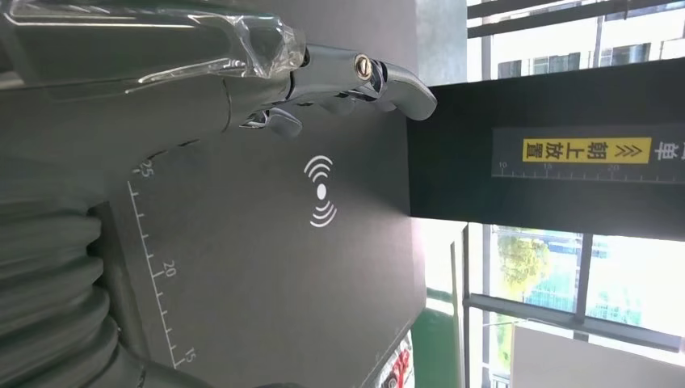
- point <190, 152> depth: 18.0cm
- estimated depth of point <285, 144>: 23.7cm
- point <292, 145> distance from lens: 24.2cm
